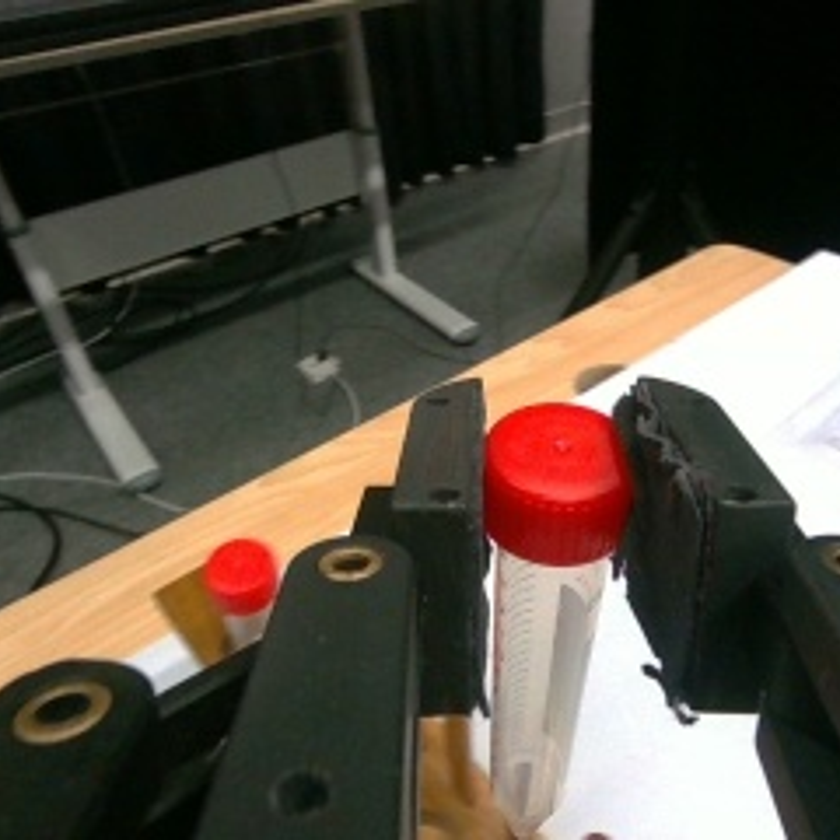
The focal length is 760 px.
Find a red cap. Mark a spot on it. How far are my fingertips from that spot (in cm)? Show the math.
Where the fingertips would meet: at (551, 471), depth ≈ 11.4 cm
Red cap: at (554, 460), depth ≈ 8.3 cm
Ahead = object depth - fingertip depth = 8.3 - 11.4 = -3.1 cm
Right of the fingertips ≈ -0.2 cm
Down from the fingertips ≈ -0.3 cm
Straight-line distance = sqrt(ahead^2 + right^2 + down^2) = sqrt((-3.1)^2 + (-0.2)^2 + (-0.3)^2) = 3.1 cm
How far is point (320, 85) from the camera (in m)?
2.02
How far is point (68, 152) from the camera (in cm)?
171.3
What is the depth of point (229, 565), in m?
0.22
